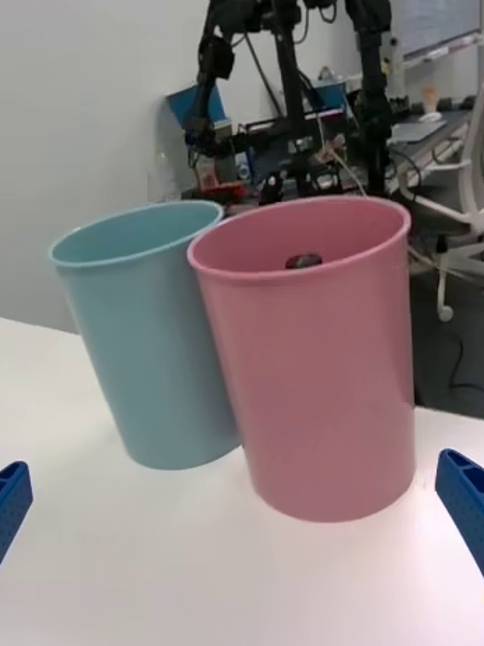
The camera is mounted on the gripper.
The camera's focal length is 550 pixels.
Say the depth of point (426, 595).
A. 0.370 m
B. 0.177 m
A
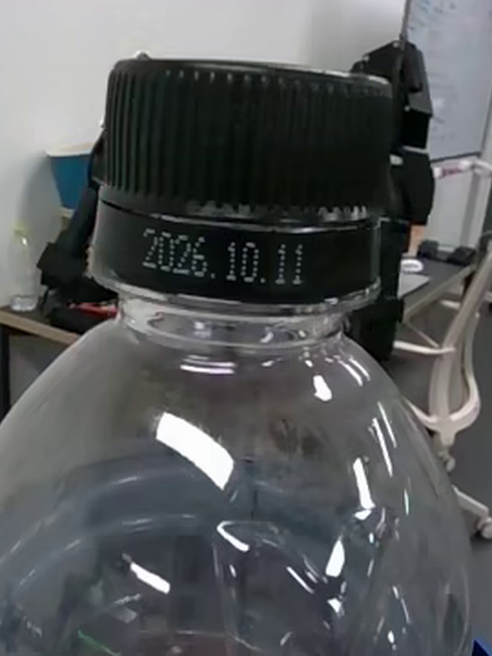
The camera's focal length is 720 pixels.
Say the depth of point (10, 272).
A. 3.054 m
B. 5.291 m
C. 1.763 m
C
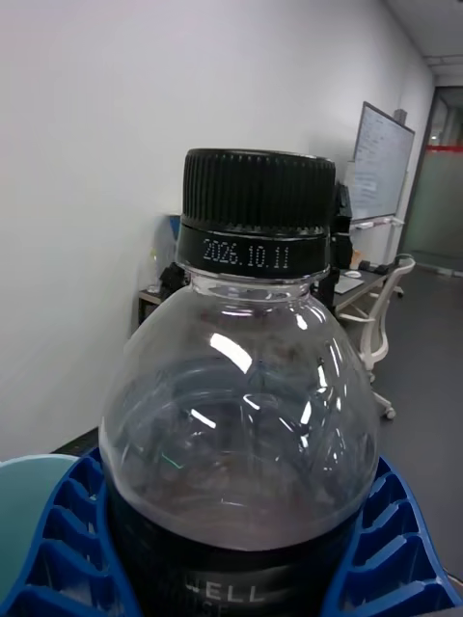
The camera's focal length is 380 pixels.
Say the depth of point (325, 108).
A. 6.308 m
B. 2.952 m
B
